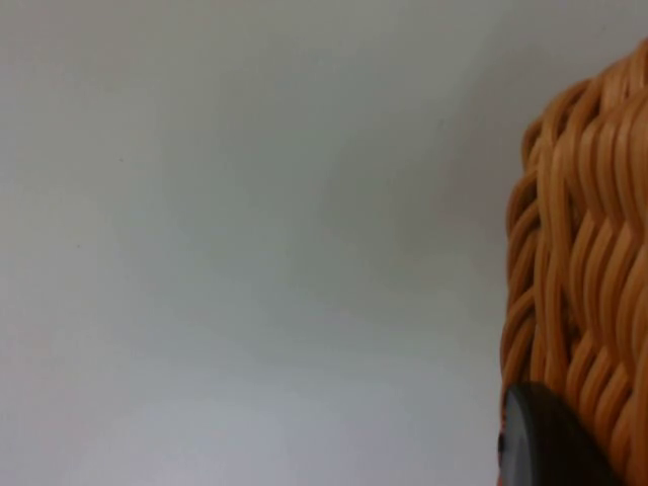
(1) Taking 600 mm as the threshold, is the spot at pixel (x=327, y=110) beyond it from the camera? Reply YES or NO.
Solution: NO.
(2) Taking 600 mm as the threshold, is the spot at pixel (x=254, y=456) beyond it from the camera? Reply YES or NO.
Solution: NO.
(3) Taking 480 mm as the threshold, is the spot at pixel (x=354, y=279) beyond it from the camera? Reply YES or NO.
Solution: NO.
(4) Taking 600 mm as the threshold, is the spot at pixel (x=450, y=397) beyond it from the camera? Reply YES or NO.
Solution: NO.
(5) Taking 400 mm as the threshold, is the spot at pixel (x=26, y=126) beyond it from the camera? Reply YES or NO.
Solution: NO.
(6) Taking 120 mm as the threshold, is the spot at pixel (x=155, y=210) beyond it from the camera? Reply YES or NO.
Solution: YES.
